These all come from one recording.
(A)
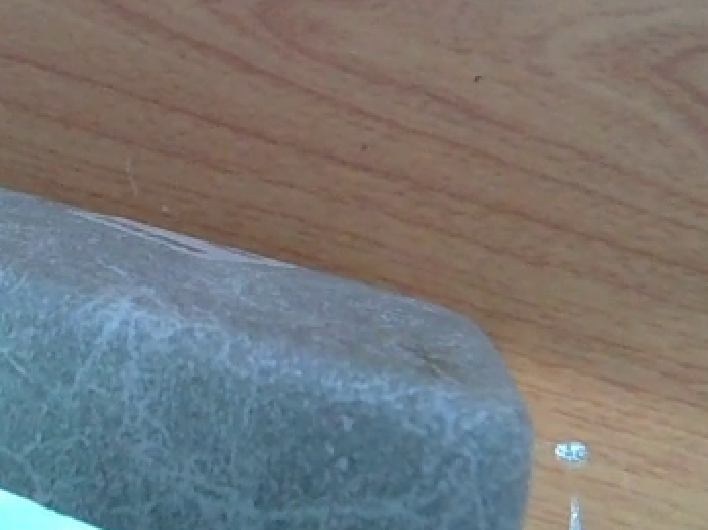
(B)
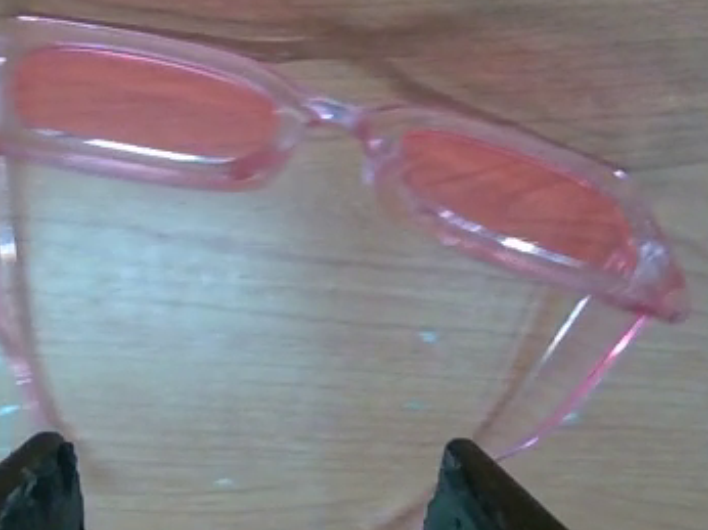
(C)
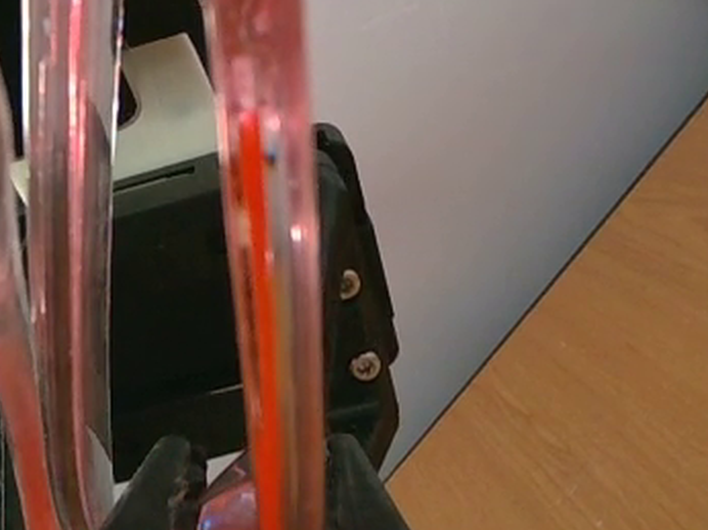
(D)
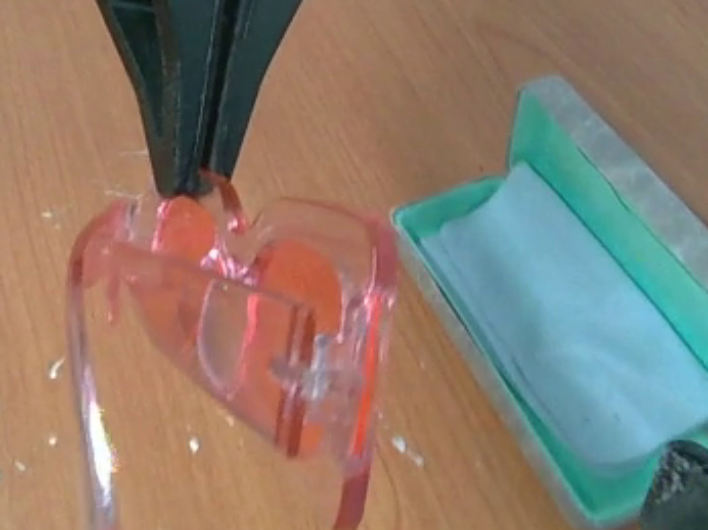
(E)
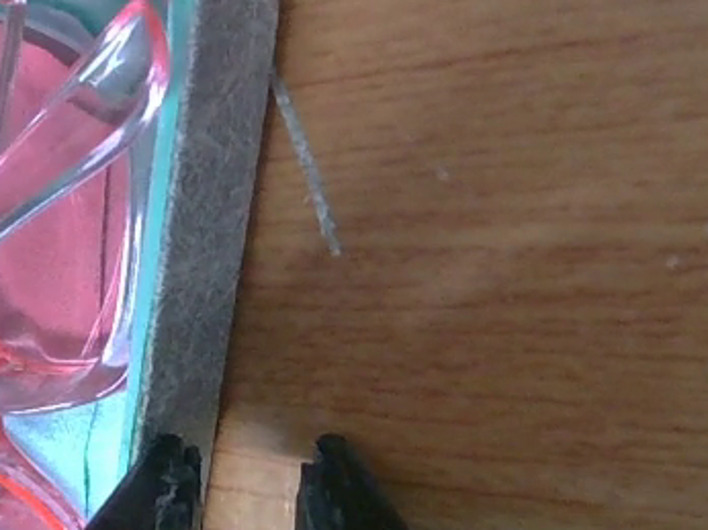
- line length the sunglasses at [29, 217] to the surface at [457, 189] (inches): 1.9
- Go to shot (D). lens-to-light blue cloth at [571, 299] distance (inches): 14.6
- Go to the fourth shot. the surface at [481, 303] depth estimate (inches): 14.9
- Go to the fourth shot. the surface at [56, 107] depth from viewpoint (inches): 17.3
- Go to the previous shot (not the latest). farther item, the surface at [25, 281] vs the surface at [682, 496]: surface at [25, 281]
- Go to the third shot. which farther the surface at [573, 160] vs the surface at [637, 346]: surface at [573, 160]
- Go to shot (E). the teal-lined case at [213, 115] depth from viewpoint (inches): 3.0
